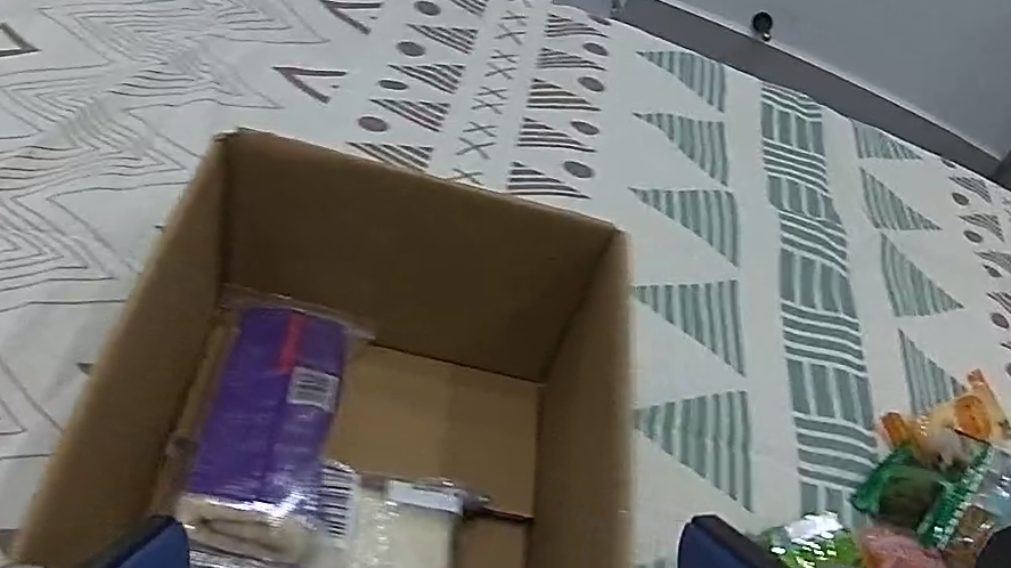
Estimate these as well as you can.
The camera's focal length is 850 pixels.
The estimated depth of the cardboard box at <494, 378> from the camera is 36 centimeters.
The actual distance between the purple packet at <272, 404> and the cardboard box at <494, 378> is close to 11 centimeters.
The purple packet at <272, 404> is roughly 4 centimeters across.
